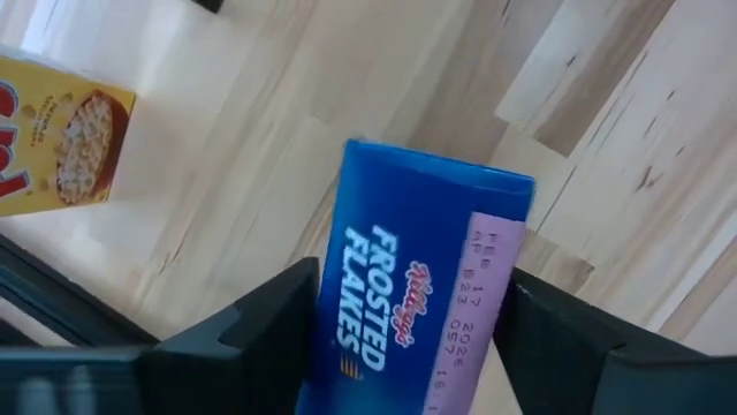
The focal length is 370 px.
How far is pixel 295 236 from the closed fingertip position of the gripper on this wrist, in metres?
0.120

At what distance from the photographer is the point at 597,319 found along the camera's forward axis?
0.226 ft

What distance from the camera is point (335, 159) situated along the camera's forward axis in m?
0.207

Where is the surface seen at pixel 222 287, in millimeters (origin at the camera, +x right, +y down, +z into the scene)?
(-90, 47, 227)

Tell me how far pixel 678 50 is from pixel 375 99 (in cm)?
14.8

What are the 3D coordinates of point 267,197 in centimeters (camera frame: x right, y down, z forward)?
(-6.0, -0.8, 21.6)

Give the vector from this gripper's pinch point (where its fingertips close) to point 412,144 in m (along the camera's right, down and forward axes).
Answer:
(0.012, -0.054, 0.091)

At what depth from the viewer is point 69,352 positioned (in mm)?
36

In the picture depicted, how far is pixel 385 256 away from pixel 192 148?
18.2 centimetres

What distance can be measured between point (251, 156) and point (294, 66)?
0.056 meters

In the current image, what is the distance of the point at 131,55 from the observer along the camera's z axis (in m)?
0.217

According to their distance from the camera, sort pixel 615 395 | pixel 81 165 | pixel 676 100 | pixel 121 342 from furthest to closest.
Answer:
pixel 121 342 → pixel 81 165 → pixel 676 100 → pixel 615 395

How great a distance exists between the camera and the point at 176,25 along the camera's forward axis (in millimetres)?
210

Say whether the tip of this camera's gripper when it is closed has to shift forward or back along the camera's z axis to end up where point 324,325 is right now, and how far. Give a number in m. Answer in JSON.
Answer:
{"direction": "back", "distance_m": 0.023}

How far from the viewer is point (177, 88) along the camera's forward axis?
0.706 feet

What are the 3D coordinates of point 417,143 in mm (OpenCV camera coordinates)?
(25, -36, 200)

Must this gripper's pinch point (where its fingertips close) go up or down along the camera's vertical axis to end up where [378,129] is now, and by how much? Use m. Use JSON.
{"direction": "up", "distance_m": 0.063}

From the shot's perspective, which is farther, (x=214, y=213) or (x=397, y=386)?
(x=214, y=213)

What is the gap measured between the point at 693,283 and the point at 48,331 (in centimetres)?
37.2

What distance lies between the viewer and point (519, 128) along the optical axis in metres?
0.192

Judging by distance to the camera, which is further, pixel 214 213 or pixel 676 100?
pixel 214 213

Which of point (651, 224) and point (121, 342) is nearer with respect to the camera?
point (651, 224)

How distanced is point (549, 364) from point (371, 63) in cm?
16.9

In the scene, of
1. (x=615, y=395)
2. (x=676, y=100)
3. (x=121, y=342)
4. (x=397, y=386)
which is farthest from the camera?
(x=121, y=342)

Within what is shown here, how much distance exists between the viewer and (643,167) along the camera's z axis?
0.186 m

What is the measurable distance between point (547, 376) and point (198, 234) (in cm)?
20.6

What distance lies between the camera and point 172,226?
0.743 feet
